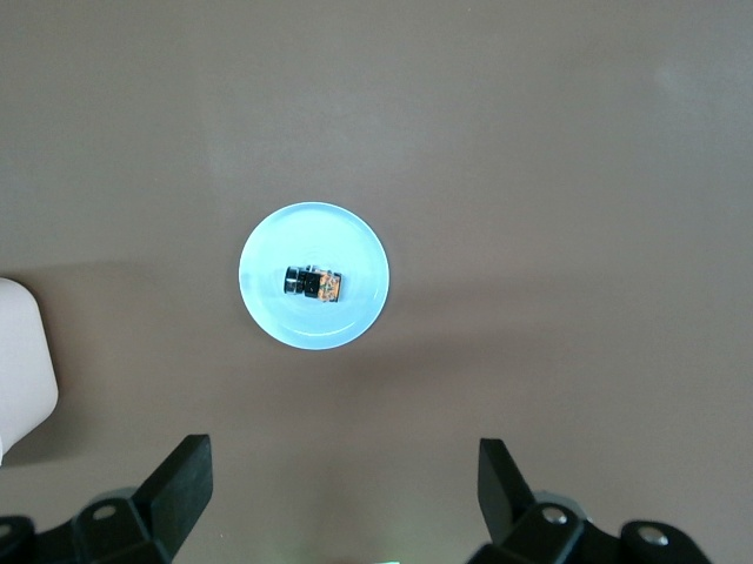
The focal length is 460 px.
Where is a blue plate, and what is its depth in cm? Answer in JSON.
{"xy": [322, 235], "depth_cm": 56.5}
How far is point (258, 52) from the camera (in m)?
0.531
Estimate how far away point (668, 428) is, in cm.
62.5
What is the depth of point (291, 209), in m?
0.553
